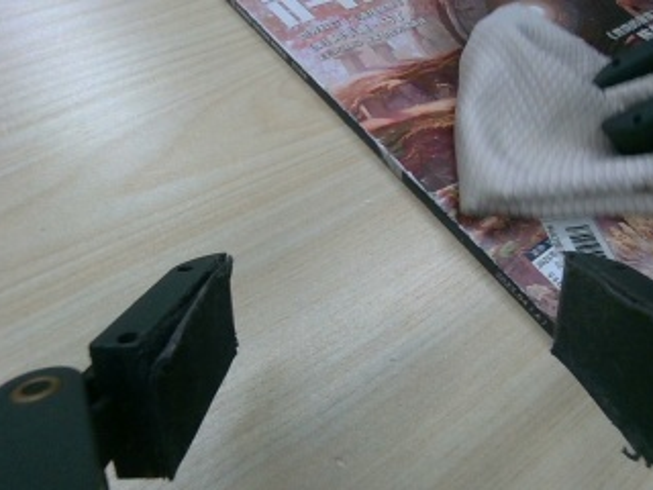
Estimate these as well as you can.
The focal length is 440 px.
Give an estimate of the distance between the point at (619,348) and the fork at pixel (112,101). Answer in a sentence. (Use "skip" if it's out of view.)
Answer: skip
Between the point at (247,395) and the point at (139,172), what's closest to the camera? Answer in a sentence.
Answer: The closer one is the point at (247,395).
